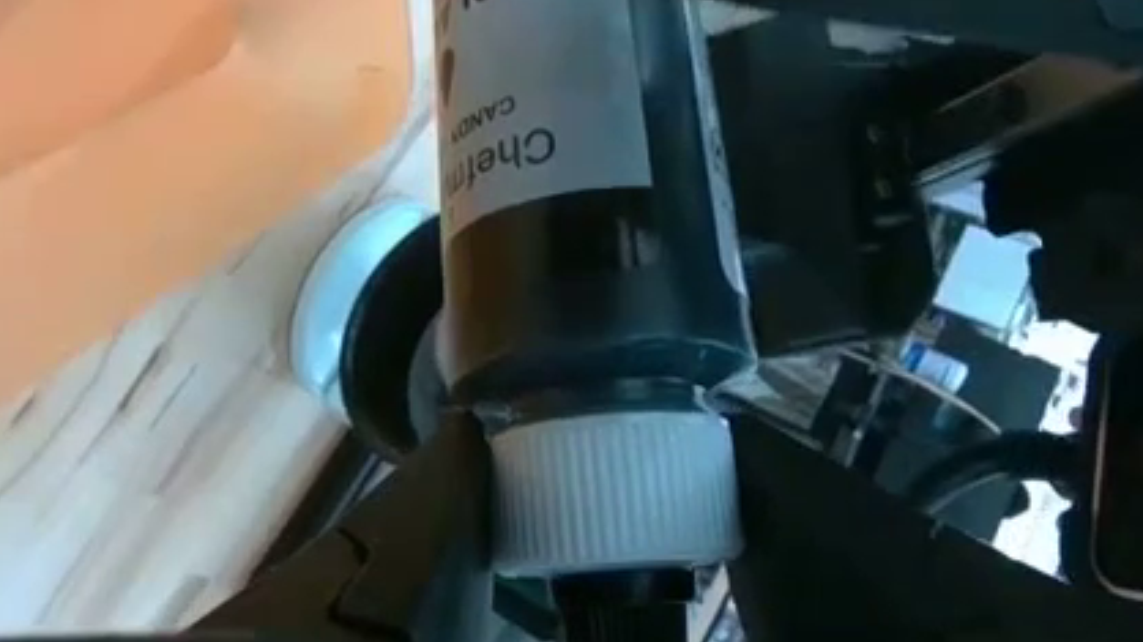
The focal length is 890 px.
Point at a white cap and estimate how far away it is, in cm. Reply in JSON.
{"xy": [611, 479], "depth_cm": 9.4}
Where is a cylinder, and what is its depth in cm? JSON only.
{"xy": [592, 329], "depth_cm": 9.8}
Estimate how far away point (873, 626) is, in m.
0.07
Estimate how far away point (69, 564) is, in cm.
33.1
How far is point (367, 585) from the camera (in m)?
0.07
